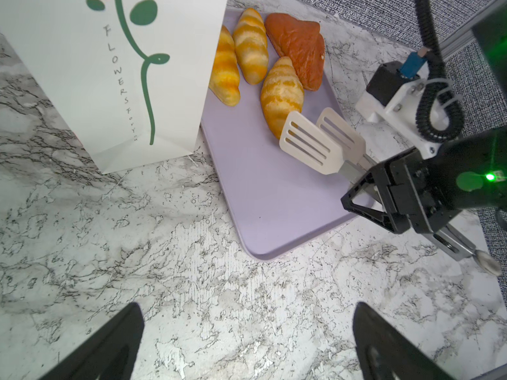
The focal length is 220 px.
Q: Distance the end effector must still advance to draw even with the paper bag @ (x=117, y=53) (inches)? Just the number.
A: 3.7
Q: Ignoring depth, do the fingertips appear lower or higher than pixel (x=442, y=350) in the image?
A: higher
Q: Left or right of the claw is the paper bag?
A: left
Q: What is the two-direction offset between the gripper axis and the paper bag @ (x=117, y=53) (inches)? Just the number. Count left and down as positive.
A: (3.0, -3.9)
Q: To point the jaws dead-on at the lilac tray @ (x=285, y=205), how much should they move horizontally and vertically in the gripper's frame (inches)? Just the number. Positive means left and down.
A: (-2.4, 3.0)
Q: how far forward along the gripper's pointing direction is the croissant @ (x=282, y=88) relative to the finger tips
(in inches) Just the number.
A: 11.5
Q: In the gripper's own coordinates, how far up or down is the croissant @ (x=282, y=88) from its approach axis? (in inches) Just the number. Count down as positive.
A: -2.7
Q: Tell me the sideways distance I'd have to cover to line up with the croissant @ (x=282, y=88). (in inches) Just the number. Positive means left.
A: -2.3
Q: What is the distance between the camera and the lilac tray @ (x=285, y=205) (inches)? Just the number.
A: 12.8
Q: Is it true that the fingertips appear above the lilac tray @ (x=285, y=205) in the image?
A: no
